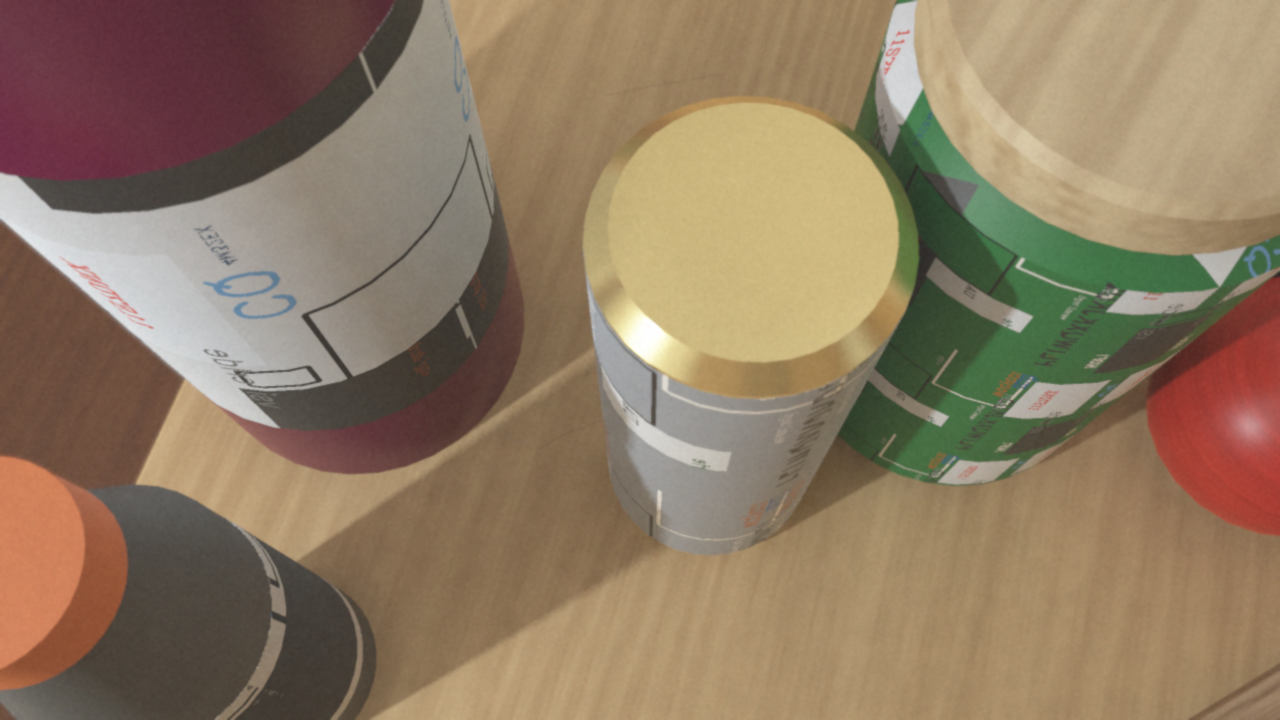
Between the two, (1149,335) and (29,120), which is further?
(1149,335)

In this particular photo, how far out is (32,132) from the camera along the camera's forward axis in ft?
0.455

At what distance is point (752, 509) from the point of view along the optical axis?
0.776ft

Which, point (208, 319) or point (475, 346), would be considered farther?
point (475, 346)

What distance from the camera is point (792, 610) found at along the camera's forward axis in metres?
0.281

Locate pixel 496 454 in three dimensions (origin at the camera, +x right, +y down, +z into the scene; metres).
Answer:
(-0.039, 0.025, 0.296)

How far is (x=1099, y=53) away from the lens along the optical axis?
0.541 ft

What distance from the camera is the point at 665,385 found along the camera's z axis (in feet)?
0.560

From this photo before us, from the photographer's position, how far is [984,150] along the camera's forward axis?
16.8 cm

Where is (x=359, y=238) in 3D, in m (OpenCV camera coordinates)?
(-0.048, -0.021, 0.189)

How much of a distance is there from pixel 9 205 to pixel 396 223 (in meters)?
0.060

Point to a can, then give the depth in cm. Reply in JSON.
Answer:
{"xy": [738, 309], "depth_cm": 16.5}

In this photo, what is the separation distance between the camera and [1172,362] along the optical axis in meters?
0.267

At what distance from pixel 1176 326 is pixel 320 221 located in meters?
0.145

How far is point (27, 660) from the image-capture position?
144 mm

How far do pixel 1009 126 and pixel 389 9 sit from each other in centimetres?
9.2

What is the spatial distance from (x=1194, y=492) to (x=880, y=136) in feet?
0.456

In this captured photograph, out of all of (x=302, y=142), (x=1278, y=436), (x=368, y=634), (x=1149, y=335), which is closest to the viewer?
(x=302, y=142)
